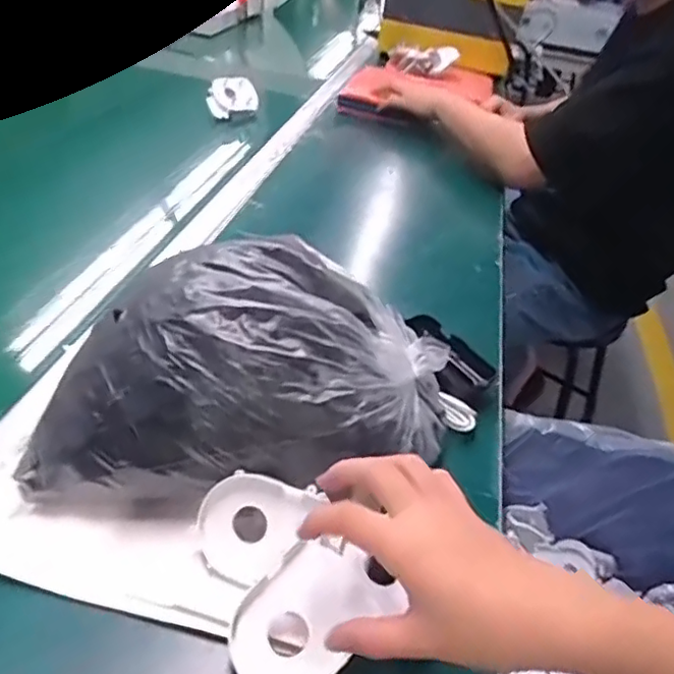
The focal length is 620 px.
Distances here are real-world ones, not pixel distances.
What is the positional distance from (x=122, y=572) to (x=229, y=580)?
0.069 meters

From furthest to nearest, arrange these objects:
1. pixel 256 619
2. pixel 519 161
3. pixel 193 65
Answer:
pixel 193 65 > pixel 519 161 > pixel 256 619

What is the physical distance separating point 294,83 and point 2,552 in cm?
163.1

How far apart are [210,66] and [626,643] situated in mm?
1717

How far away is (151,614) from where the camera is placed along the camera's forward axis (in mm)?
378

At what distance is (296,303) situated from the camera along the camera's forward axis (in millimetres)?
426

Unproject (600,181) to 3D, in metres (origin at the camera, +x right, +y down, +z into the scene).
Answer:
(0.517, -0.305, 1.223)

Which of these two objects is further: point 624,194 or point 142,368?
point 624,194

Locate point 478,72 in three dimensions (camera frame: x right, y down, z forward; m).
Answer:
(0.314, -0.588, 1.384)

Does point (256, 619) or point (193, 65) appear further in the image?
point (193, 65)

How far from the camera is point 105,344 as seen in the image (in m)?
0.412

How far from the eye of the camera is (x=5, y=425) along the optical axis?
474 mm

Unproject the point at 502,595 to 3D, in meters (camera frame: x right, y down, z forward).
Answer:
(0.075, 0.116, 0.281)

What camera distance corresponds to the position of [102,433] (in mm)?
399

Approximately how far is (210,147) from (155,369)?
2.648 ft

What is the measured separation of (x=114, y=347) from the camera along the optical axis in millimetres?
409

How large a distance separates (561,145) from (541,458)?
2.466 feet

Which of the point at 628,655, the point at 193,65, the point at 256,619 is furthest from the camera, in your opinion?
the point at 193,65

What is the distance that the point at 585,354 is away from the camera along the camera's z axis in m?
1.348

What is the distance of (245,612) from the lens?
0.361 m

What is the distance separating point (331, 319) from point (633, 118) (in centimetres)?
90.9

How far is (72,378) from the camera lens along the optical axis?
404 mm

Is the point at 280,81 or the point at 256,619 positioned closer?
the point at 256,619
